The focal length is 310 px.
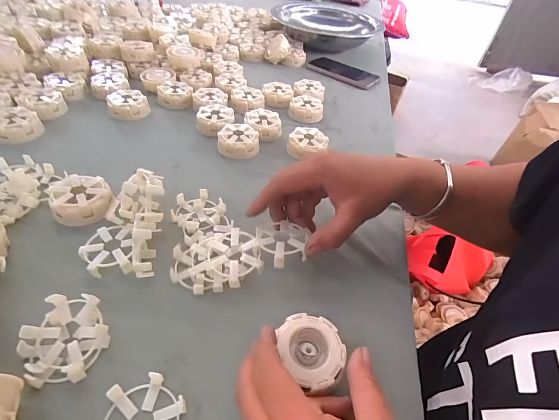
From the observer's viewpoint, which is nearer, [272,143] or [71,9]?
[272,143]

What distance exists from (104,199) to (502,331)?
381 mm

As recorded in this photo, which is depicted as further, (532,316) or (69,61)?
(69,61)

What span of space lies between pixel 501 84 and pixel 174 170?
8.324 ft

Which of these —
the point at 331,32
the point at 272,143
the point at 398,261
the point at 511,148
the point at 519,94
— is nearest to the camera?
the point at 398,261

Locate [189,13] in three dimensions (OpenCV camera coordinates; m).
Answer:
(-0.241, -0.525, 0.840)

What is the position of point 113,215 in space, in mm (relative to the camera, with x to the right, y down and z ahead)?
(-170, 6, 321)

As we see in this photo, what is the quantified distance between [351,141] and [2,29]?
636mm

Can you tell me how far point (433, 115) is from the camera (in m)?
1.91

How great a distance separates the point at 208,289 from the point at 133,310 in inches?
2.68

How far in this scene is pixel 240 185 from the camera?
0.42 m

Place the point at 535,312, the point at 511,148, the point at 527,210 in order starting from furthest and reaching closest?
the point at 511,148 → the point at 527,210 → the point at 535,312

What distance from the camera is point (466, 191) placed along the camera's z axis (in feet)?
1.10

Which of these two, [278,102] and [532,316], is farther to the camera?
[278,102]

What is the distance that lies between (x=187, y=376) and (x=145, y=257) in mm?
125

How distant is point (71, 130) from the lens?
480mm

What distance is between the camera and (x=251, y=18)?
875 millimetres

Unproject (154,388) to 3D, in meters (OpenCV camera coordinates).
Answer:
(-0.095, 0.136, 0.239)

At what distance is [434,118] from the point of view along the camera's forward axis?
189.0cm

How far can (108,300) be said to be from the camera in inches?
11.28

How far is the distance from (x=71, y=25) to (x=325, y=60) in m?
0.54

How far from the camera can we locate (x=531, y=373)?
17.6 centimetres

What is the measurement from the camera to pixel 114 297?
11.41 inches
